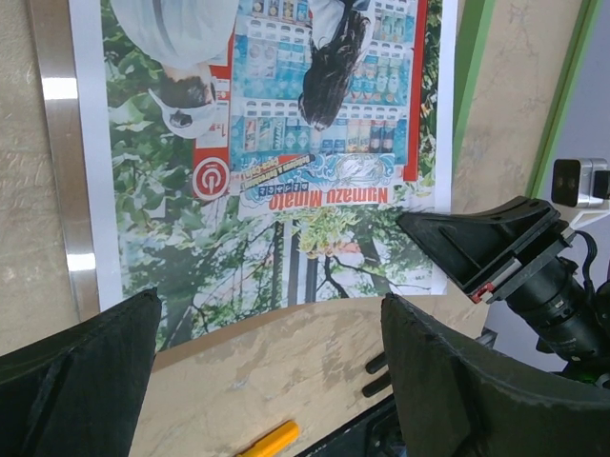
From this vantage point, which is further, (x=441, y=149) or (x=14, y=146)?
(x=441, y=149)

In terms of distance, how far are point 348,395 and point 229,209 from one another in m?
0.32

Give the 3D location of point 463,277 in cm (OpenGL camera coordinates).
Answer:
(13.7, -4.2, -35.6)

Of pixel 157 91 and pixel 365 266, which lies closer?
pixel 157 91

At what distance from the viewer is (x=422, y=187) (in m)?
0.37

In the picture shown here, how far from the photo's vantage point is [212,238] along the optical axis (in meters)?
0.28

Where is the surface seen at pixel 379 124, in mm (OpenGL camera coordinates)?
(62, 87, -344)

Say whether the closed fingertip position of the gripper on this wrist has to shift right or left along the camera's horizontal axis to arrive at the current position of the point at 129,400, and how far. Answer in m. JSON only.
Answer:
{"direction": "left", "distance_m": 0.039}

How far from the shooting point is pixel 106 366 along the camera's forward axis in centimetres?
10.1

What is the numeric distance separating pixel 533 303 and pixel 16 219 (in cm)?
37.4

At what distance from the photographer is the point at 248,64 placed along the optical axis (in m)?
0.26

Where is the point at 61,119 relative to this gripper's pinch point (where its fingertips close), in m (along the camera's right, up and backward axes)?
(-0.110, 0.080, -0.053)

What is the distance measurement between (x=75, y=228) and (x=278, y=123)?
0.484 ft

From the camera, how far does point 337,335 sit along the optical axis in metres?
0.44

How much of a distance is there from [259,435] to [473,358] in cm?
37.0

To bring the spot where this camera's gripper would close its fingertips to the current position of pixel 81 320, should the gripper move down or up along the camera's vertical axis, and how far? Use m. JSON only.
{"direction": "down", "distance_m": 0.030}

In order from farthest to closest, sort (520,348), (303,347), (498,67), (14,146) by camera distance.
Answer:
(520,348), (498,67), (303,347), (14,146)

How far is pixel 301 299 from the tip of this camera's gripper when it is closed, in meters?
0.21

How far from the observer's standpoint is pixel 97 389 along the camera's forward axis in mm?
97

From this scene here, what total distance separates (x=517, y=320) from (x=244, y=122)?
2.398 feet

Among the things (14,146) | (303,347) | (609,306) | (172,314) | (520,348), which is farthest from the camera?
(520,348)

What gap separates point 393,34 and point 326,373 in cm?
33.9

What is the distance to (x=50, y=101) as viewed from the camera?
7.68 inches

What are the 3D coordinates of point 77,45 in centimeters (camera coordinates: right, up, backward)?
(-11.1, 8.9, -19.6)

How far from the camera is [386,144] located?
1.153 ft

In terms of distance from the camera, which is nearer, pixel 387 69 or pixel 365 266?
pixel 387 69

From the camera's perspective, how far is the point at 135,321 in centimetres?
12.2
